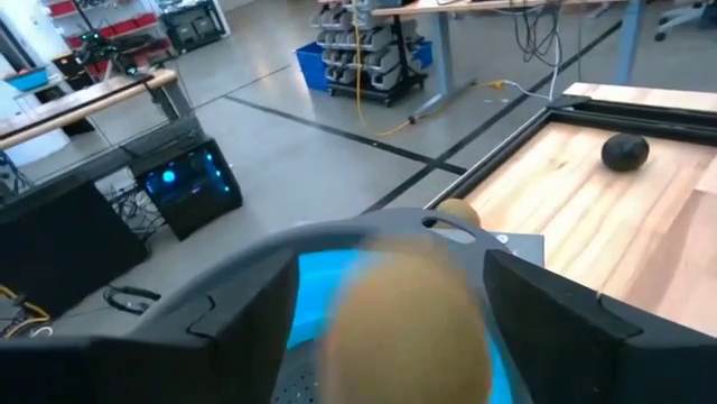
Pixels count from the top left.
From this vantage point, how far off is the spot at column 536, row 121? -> 27.3 in
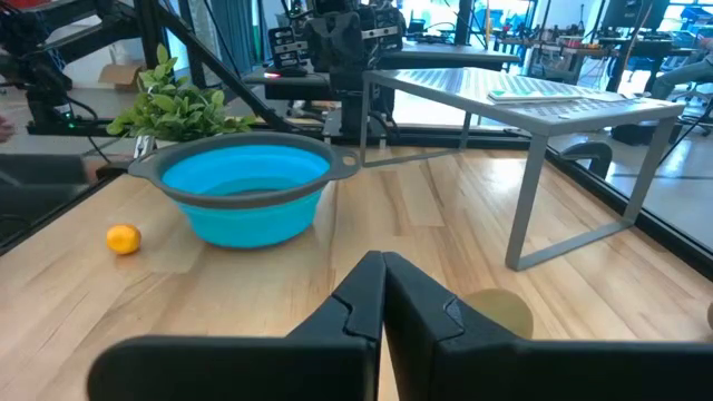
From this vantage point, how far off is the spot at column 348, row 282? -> 3.2 in
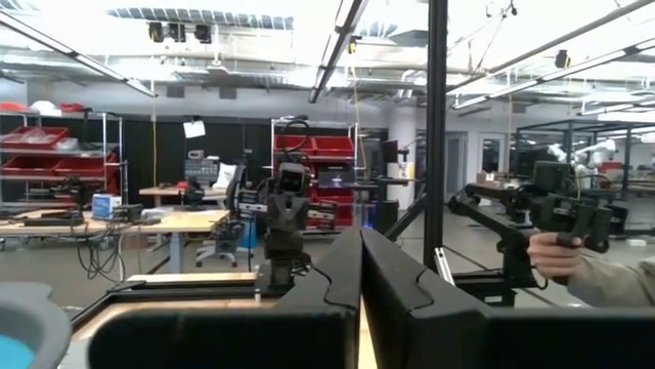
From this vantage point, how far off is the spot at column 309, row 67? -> 187.3 in
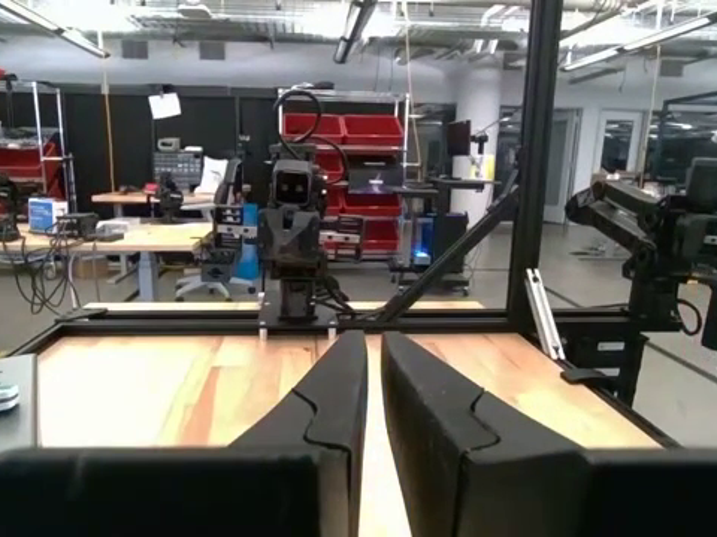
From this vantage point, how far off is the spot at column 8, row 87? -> 169.1 in
